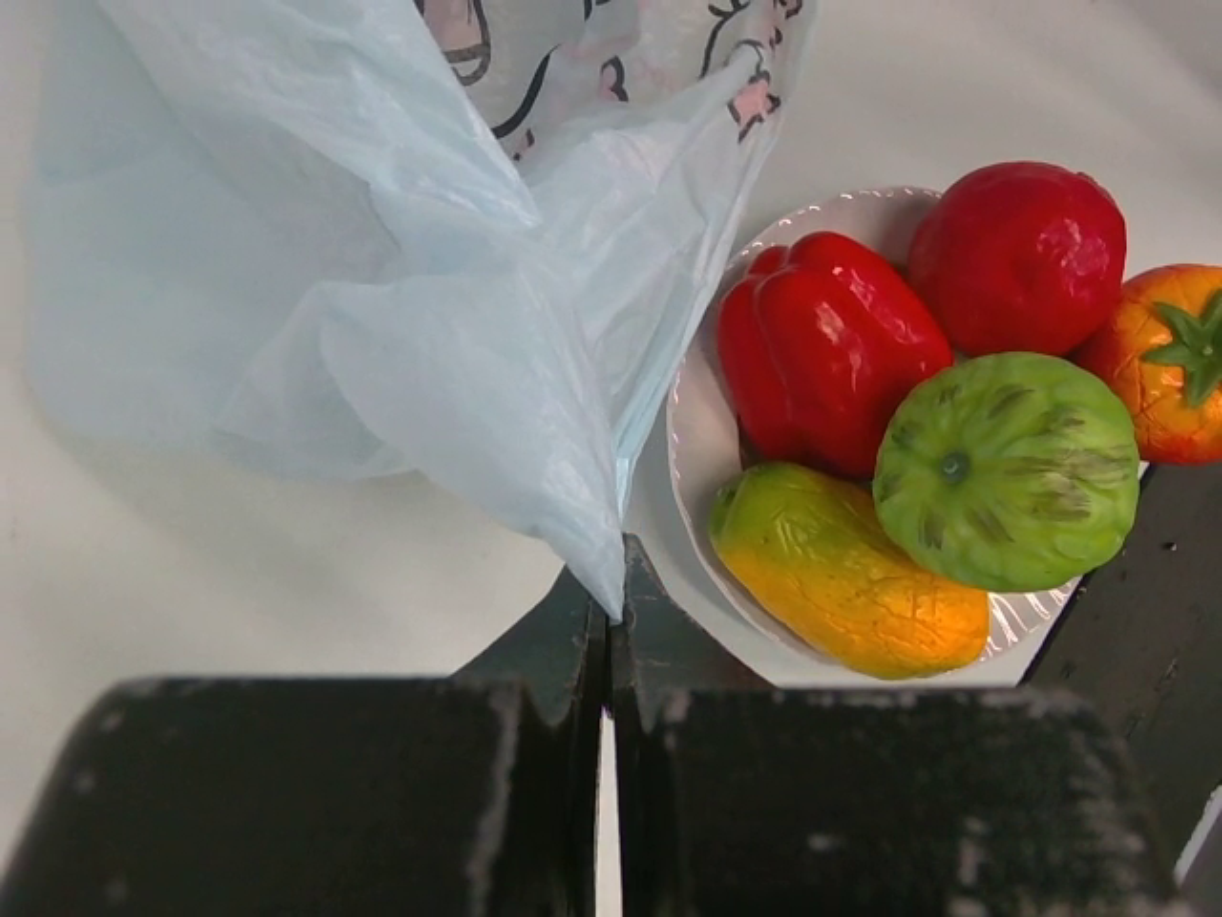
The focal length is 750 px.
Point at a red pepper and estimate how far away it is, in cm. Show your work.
Pixel: (821, 344)
Endpoints: (754, 445), (887, 260)
Size in pixels = sqrt((887 - 754)**2 + (445 - 260)**2) = 228 px
Actual size ~ 8.3 cm
Depth = focal length * actual size / size in pixels = 750 * 8.3 / 228 = 27.3 cm
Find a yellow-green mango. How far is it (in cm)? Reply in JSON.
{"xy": [850, 575], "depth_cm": 25.4}
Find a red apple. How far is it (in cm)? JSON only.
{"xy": [1012, 251], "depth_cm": 26.2}
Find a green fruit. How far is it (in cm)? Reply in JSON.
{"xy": [1003, 469], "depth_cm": 20.4}
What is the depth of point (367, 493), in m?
0.31
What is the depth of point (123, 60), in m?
0.31
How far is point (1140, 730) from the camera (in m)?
0.37
